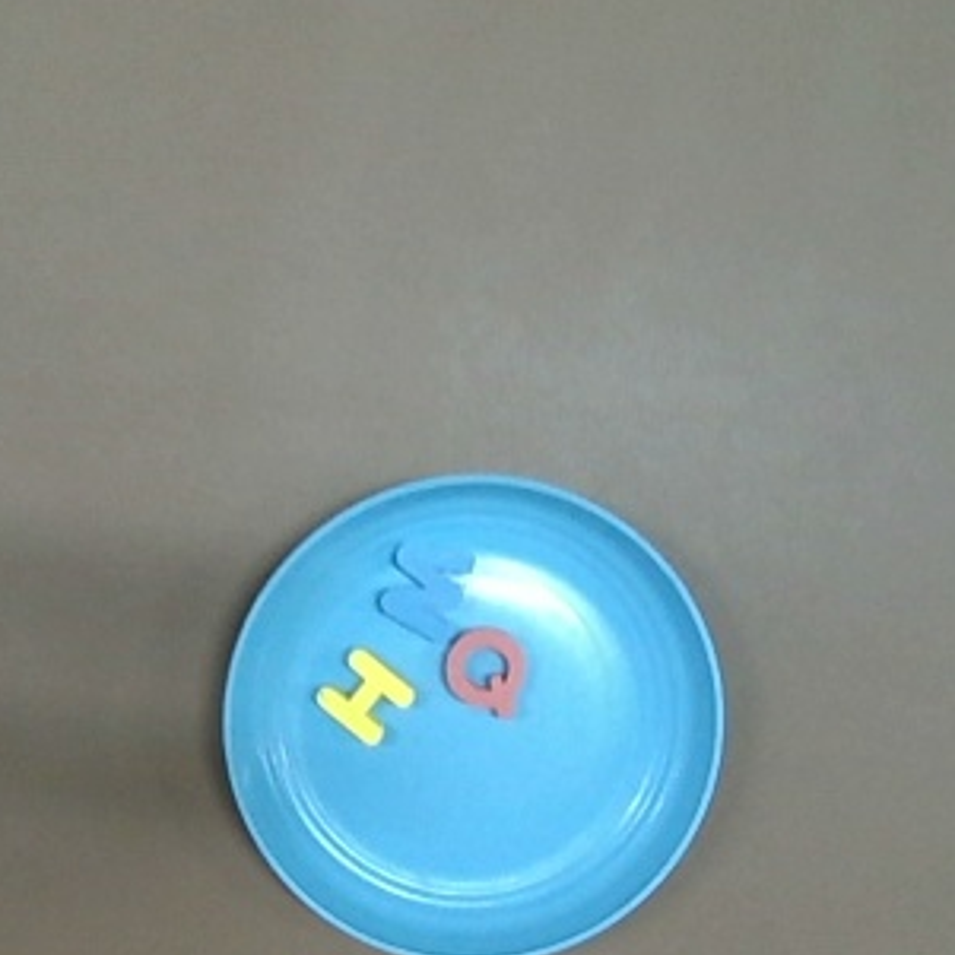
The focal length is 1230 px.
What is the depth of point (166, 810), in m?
0.513
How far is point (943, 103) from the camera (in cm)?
48.6
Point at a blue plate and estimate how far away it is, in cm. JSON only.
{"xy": [471, 712], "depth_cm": 50.3}
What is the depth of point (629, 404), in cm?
49.7
